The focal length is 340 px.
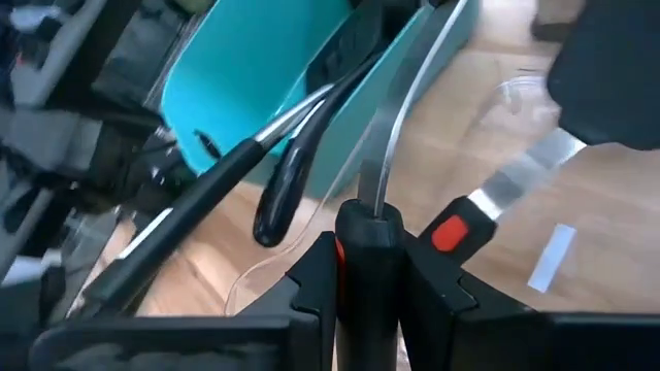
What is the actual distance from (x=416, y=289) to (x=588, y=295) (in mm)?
164

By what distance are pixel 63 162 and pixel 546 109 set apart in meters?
0.420

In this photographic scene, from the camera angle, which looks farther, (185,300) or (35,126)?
(185,300)

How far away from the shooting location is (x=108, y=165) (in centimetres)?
35.9

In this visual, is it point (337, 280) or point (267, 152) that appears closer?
point (337, 280)

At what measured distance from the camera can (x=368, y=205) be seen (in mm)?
89

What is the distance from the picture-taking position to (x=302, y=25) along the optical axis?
0.360 metres

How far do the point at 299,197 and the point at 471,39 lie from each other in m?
0.204

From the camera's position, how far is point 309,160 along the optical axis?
0.218 meters

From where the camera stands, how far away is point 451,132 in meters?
0.265

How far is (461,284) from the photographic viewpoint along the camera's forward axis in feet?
0.225

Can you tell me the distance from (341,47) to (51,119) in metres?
0.301

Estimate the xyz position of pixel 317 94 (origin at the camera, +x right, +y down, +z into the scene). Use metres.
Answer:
(-0.015, -0.070, 0.256)

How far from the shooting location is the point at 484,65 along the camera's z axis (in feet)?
0.878

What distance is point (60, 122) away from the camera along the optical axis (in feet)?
1.094

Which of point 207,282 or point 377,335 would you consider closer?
point 377,335

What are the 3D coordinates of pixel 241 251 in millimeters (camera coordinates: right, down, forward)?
(-102, 72, 361)
